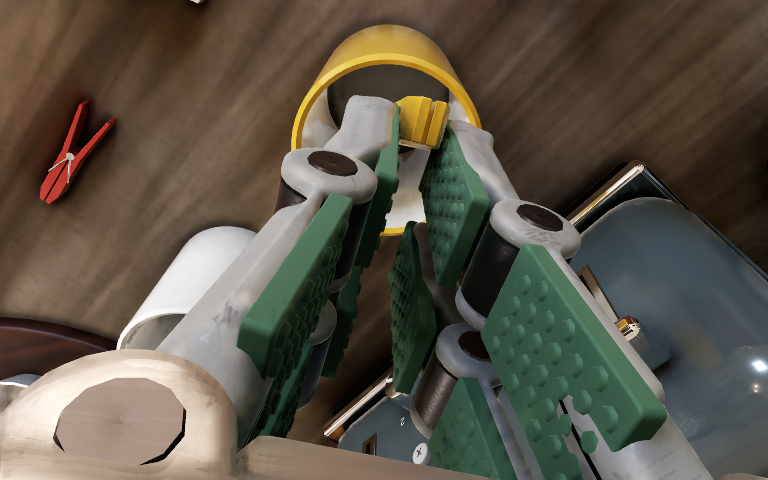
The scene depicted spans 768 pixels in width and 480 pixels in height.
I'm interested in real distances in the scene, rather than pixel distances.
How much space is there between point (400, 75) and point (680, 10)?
150 mm

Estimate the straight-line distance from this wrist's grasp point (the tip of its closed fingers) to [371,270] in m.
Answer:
0.233

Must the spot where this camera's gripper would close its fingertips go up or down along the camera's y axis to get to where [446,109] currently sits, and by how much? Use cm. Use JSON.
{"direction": "up", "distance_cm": 2.6}

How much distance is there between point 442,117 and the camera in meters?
0.118

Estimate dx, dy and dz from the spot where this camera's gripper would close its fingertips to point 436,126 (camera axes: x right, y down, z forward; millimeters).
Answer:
(9, -23, -11)

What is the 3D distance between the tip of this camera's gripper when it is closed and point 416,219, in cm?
11.2

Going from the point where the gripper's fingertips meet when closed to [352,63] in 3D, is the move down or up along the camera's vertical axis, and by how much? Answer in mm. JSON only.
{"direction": "up", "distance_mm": 65}

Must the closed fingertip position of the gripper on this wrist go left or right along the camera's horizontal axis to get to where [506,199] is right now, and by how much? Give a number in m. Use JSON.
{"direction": "right", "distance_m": 0.020}

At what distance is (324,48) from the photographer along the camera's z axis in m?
0.288

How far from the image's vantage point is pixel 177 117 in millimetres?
309

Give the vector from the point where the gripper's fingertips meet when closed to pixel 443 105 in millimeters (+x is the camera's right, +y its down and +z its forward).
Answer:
(11, -27, -12)

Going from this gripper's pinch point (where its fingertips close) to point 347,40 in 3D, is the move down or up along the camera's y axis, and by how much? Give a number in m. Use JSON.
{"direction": "up", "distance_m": 0.099}

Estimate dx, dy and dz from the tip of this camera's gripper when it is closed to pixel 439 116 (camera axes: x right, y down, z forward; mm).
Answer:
(10, -25, -11)

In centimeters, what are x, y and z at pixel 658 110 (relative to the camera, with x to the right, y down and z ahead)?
(15.8, -7.4, 30.4)

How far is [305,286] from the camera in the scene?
0.060 m

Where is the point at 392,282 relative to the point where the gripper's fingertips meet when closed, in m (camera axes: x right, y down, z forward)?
(0.000, 0.015, 0.018)

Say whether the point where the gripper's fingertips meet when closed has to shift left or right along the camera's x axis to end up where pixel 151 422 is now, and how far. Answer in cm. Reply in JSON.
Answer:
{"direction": "left", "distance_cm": 1.9}

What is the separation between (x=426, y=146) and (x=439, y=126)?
11 mm

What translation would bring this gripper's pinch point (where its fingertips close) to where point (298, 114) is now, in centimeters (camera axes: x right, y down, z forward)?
(-3.7, -4.8, 8.4)
